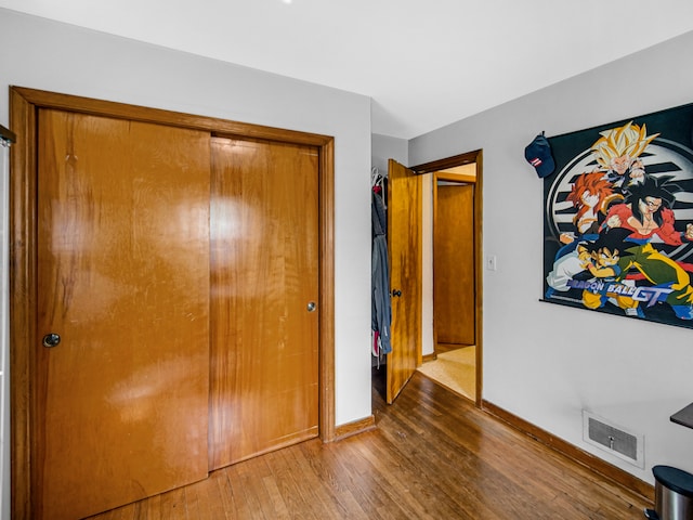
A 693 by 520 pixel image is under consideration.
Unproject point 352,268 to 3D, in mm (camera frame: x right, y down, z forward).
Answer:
(41, 56, 2389)

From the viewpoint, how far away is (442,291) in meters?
4.50

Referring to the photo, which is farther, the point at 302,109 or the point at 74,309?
the point at 302,109

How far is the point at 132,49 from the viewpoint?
1731 millimetres

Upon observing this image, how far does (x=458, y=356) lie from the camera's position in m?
4.02

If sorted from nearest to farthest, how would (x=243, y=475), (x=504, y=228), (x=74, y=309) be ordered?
(x=74, y=309), (x=243, y=475), (x=504, y=228)

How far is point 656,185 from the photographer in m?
1.75

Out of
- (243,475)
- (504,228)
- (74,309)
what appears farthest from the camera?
(504,228)

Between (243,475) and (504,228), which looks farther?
(504,228)

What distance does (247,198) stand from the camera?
2.10m

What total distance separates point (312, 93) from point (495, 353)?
2296mm

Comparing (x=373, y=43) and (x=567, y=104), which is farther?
(x=567, y=104)

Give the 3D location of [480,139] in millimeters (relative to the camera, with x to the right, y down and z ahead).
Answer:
(1056, -953, 2723)

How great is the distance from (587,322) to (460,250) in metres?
2.40

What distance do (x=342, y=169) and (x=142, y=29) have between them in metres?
1.27

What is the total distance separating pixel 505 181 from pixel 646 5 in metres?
1.19

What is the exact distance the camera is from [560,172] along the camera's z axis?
7.16ft

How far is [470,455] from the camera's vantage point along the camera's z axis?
2.19m

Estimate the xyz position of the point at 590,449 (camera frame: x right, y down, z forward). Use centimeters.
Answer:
(145, 113, 205)

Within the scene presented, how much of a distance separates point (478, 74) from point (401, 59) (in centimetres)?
53

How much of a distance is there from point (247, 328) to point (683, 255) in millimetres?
2334

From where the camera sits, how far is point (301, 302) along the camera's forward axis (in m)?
2.29

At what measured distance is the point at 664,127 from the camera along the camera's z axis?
1.73 m
